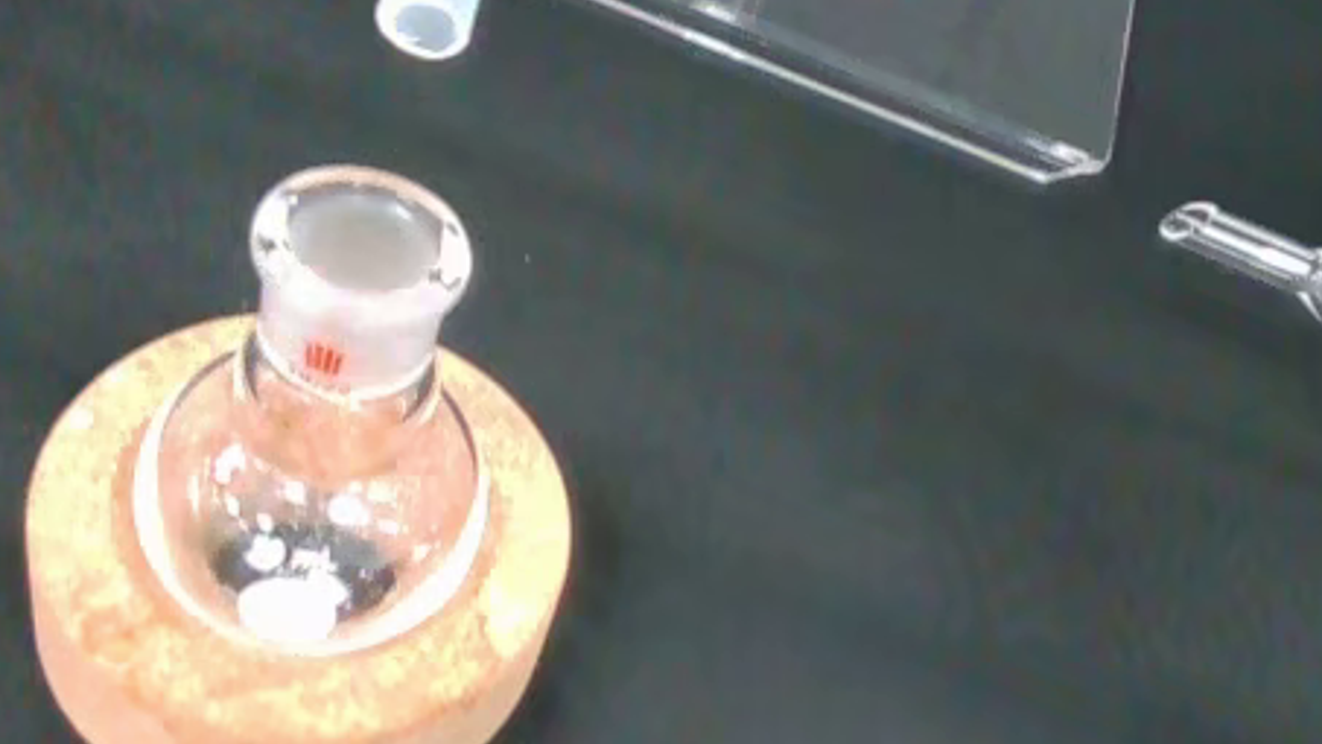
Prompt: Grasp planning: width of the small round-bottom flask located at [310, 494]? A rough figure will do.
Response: 4 centimetres

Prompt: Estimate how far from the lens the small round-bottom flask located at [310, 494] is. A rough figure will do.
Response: 26 centimetres

